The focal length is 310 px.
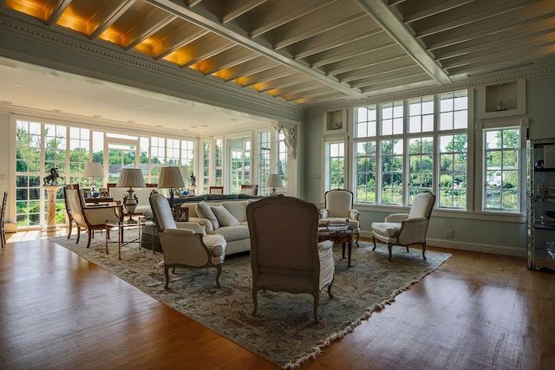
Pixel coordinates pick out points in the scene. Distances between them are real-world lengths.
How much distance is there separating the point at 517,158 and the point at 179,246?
5.38 metres

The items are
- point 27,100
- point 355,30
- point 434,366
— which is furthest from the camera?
point 27,100

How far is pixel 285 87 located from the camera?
606cm

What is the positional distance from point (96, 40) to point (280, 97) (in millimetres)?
3654

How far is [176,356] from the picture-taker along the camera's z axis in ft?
6.91

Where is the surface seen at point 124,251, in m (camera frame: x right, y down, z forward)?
(-2.50, 1.09, 5.12)

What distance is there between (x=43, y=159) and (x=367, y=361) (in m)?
8.73

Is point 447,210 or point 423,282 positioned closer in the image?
point 423,282

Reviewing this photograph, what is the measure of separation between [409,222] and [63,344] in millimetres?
4260

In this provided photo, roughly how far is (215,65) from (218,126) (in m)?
4.57

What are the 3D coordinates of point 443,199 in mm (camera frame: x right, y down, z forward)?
(3094, 275, 5840)

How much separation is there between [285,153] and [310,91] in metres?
1.98

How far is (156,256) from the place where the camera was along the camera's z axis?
4.75 metres

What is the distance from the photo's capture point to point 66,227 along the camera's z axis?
25.7 ft

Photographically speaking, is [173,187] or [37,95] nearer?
[173,187]

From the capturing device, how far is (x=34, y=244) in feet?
18.7

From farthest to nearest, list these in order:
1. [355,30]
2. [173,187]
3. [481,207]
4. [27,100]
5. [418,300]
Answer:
[27,100]
[481,207]
[173,187]
[355,30]
[418,300]

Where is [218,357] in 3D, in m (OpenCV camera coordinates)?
(-0.40, 1.15, 2.10)

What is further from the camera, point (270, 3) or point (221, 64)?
point (221, 64)

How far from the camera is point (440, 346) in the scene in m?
2.25

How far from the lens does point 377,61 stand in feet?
15.1

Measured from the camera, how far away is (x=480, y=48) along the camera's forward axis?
411 centimetres

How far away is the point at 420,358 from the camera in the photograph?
2.10m
